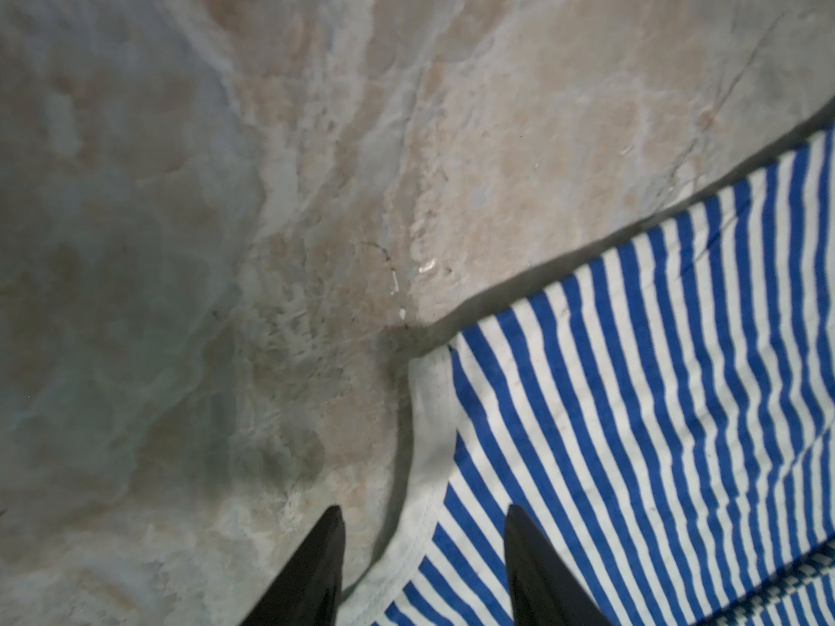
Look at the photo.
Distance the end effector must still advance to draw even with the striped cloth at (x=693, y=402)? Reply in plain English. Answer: Counting only the direction the gripper points, the striped cloth at (x=693, y=402) is ahead of the jaw tips by 4.1 centimeters.
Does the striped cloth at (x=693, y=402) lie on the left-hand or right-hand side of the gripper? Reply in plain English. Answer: To bring the tool in line with the striped cloth at (x=693, y=402), nudge it right.
